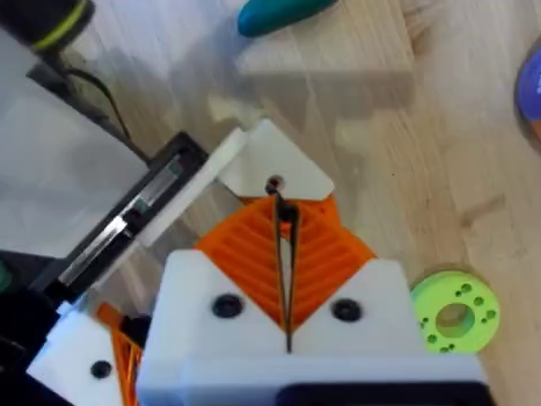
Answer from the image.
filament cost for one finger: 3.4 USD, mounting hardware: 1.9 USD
<question>From this vantage point, how far off is the surface at column 512, row 393? Use a full sentence.</question>
<answer>The depth of the surface at column 512, row 393 is 44.6 cm.</answer>
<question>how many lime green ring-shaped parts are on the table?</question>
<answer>There is one lime green ring-shaped part.</answer>
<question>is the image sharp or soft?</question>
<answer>Soft and a bit blurry.</answer>
<question>From the camera's point of view, is the screw at column 275, row 182 more than 30 cm away? Answer yes or no.</question>
<answer>No</answer>
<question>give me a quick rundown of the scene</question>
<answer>An orange and white gripper is over a light wood surface, with a lime green ring with holes off to the right. A teal object is at the top edge and a purple round item is cut off at the right edge. On the left there's a white sheet-like surface next to a black and silver part.</answer>
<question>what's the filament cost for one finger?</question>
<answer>The filament for one finger costs 3.4 USD.</answer>
<question>Please determine how far apart the surface at column 454, row 312 and the screw at column 275, row 182 are. Use a full sentence.</question>
<answer>The straight-line distance between the surface at column 454, row 312 and the screw at column 275, row 182 is 29.5 cm.</answer>
